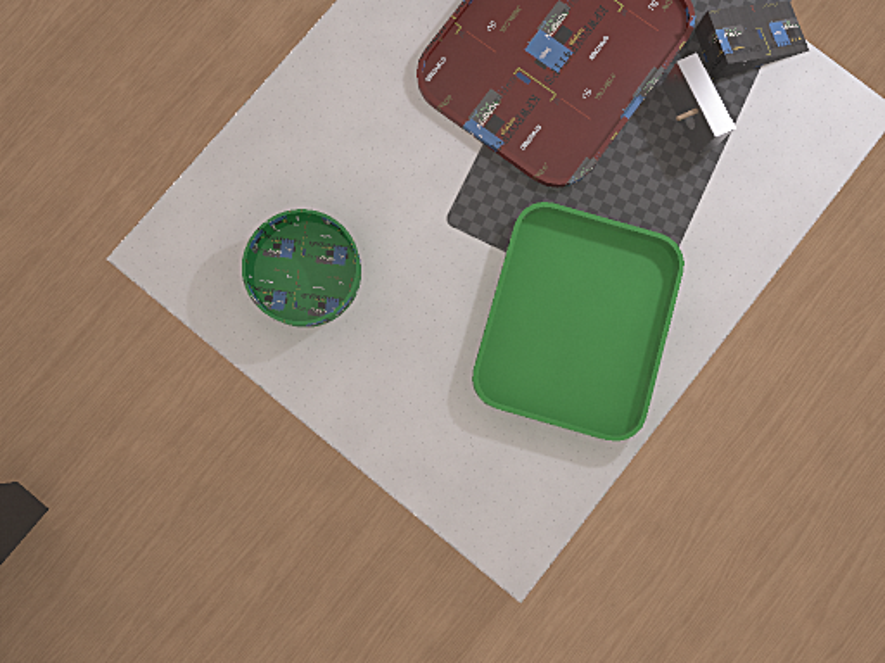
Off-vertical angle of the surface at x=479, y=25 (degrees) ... 90°
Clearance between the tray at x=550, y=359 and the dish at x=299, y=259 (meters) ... 0.15 meters
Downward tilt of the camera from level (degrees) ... 83°
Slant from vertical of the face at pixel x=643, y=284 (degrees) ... 90°
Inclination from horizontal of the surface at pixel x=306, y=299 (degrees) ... 0°
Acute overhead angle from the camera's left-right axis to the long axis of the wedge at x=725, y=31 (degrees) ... 18°
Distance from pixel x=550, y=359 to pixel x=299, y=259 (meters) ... 0.32 meters
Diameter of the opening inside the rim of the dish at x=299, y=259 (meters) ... 0.12 meters
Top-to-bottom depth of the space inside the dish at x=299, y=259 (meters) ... 0.04 meters
